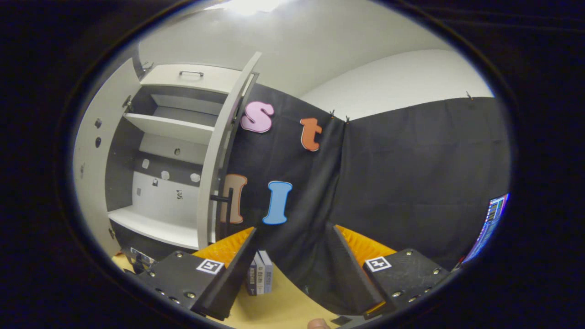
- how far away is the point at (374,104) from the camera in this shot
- The point at (374,104) is at a depth of 38.2 in.
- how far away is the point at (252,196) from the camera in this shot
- The point at (252,196) is at a depth of 31.2 in.
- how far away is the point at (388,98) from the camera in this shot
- The point at (388,98) is at a depth of 34.1 in.
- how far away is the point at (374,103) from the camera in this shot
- The point at (374,103) is at a depth of 38.4 in.
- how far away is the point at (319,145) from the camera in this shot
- The point at (319,145) is at a depth of 39.8 in.
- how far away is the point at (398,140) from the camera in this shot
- The point at (398,140) is at a depth of 29.0 in.
